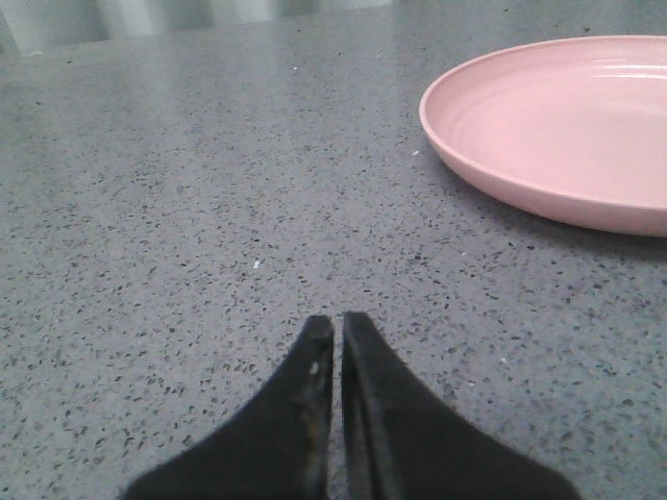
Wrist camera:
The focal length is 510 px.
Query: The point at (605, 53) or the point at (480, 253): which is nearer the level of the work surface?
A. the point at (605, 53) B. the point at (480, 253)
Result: B.
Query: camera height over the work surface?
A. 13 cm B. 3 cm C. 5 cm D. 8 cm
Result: A.
